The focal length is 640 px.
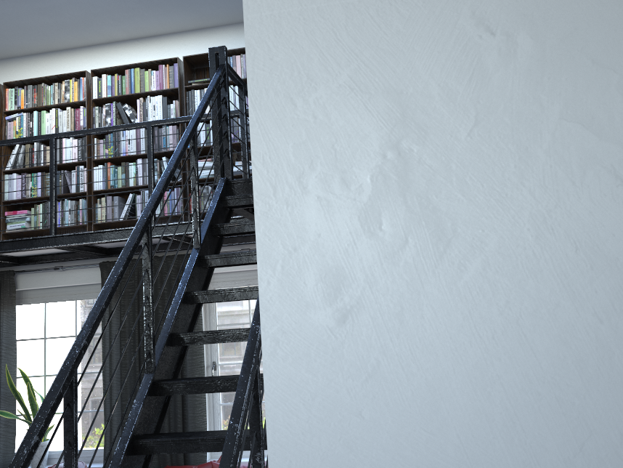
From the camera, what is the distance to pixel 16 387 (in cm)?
596

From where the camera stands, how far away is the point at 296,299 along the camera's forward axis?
900 mm

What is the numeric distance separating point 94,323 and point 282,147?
137 cm

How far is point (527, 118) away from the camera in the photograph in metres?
0.87

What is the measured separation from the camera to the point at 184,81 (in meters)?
5.73

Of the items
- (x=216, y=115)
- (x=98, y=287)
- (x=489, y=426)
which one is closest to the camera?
(x=489, y=426)

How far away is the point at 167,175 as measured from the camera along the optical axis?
276cm

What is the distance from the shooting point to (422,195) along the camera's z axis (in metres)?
0.88

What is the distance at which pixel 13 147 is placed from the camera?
6.15 m

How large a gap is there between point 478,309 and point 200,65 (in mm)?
5535

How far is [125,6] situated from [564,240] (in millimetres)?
5481

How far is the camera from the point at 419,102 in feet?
2.95

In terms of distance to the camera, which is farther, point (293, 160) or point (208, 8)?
point (208, 8)

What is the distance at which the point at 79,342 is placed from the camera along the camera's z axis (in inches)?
78.7

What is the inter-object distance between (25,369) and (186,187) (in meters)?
2.36

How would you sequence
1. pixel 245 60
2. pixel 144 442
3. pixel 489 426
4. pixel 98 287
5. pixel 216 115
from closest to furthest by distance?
pixel 489 426
pixel 144 442
pixel 216 115
pixel 245 60
pixel 98 287

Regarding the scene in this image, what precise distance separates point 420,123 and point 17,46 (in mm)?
6307

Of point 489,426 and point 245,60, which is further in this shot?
point 245,60

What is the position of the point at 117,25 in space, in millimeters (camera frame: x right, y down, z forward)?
(-1786, -1927, 5885)

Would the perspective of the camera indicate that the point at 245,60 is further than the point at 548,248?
Yes

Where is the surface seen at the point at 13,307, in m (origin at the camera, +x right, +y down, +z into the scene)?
(-2.75, 0.68, 6.02)

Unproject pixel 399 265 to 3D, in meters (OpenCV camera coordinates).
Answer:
(0.12, 0.04, 0.88)

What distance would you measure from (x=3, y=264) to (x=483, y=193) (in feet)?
20.1
